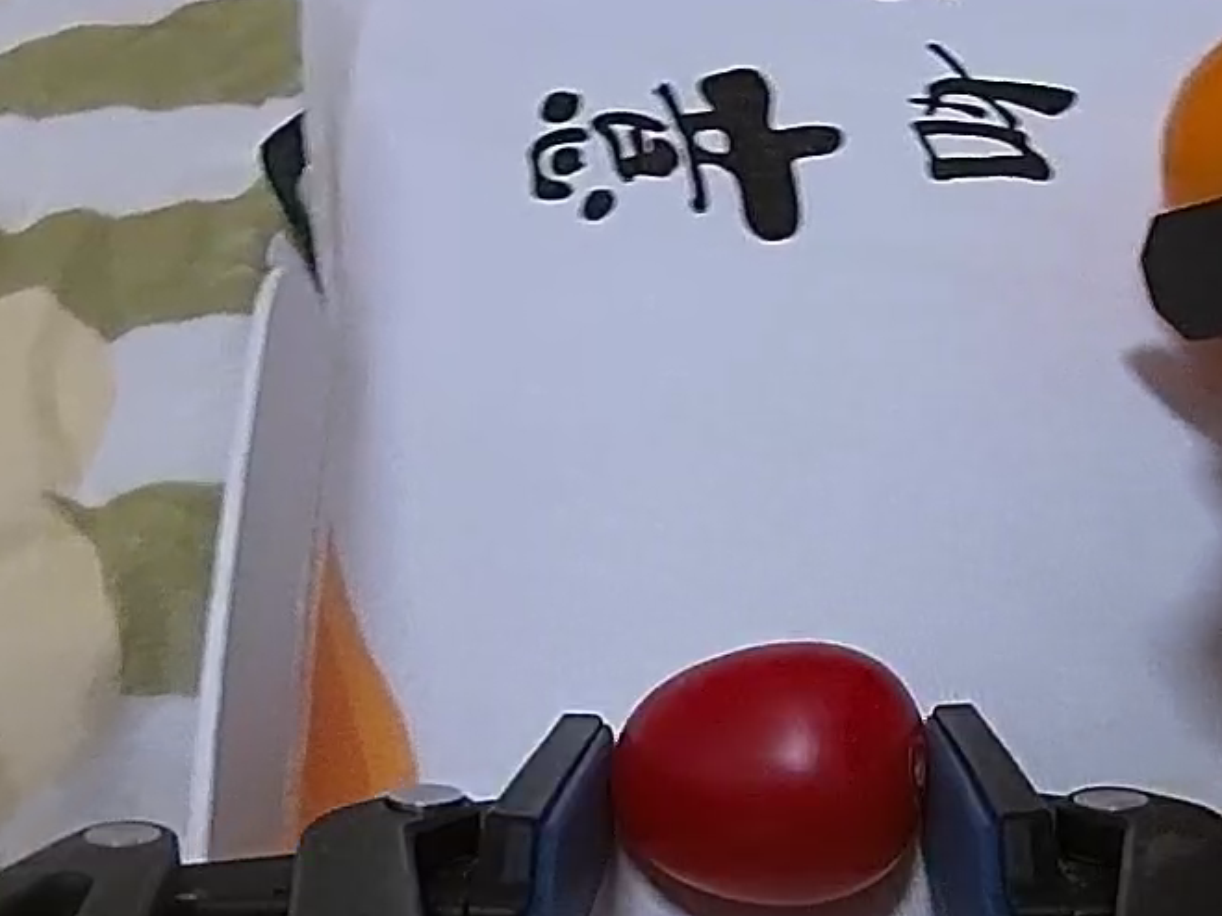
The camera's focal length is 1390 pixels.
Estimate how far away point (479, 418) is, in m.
0.21
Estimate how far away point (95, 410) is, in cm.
47.3
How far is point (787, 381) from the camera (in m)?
0.21
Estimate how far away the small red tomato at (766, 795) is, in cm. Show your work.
True span ~ 2.8 cm
Edge pixels: (766, 646), (766, 905)
Span in pixels = 905 - 646 = 259 px
Distance from the camera = focal length * true span / span in pixels = 1390 * 2.8 / 259 = 15.0 cm
